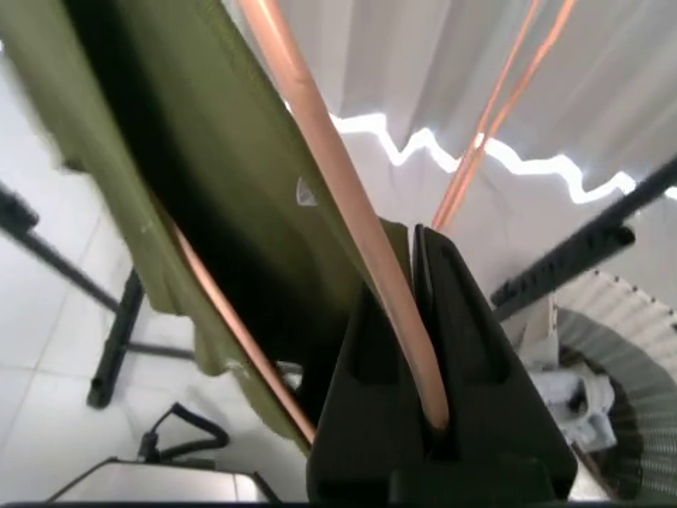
The real-world distance between the point at (x=17, y=288) and the point at (x=643, y=422) is approximately fifty-six inches.
distance from the point at (x=467, y=62) to the point at (x=649, y=233) is roughly thirty-two inches
The camera sees the point at (x=643, y=422) at a depth of thirty-six inches.
The point at (x=507, y=247) lies at roughly forty-nine inches from the camera.
The depth gap between the point at (x=17, y=288) and the farther point at (x=649, y=233) is nine inches.
The distance between the lens and the point at (x=467, y=62) is forty-two inches.
